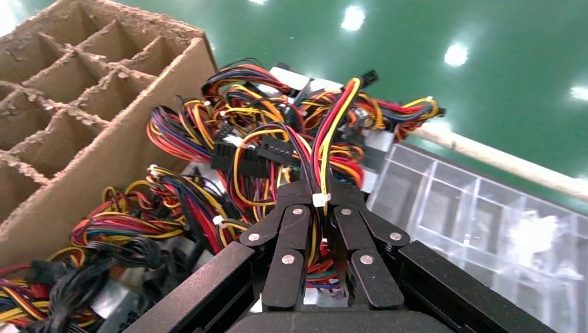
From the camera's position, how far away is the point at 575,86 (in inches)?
23.26

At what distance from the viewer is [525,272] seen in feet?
1.49

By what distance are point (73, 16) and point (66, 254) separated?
41.4cm

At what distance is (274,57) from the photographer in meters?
0.62

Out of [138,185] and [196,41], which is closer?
[138,185]

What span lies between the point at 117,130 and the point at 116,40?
239mm

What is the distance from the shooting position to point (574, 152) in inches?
20.43

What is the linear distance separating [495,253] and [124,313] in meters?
0.52

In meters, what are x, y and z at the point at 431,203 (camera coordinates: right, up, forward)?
(0.240, -0.060, 0.535)

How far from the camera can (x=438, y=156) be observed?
54.1 cm

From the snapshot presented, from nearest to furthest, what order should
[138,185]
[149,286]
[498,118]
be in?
[149,286]
[138,185]
[498,118]

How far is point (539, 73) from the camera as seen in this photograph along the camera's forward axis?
60.8 cm

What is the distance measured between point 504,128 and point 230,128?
489 millimetres

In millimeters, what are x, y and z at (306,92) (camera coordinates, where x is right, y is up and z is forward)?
(16, 116, 452)

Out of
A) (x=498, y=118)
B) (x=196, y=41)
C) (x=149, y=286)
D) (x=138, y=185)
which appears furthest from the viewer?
(x=498, y=118)

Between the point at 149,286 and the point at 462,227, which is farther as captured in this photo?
the point at 462,227

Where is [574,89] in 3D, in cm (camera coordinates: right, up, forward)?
(54.5, 15.8, 58.7)

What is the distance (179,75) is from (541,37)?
75.9cm

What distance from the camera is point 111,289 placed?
31.0 centimetres

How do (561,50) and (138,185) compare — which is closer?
(138,185)

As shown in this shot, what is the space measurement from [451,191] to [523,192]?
4.36 inches

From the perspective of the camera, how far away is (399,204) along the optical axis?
20.94 inches

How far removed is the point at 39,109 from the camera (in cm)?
43.4
